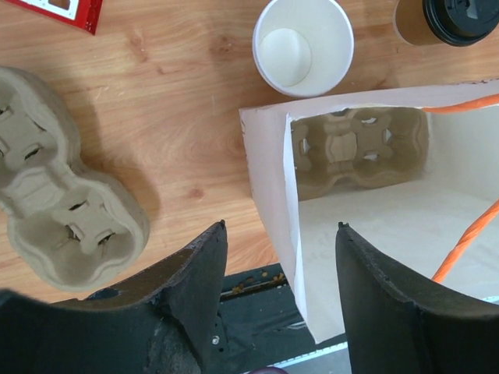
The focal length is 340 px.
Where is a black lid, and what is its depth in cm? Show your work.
Pixel: (463, 19)
Edges: (428, 23), (497, 23)
Apparent size = 497 − 428 = 69 px
Real size ≈ 7.0 cm
Distance = focal length × real size / apparent size = 340 × 7.0 / 69 = 34.5 cm
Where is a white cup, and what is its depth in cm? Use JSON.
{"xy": [302, 33], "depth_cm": 35.9}
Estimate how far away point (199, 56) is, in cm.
37.0
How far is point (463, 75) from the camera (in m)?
0.442
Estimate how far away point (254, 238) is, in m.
0.432
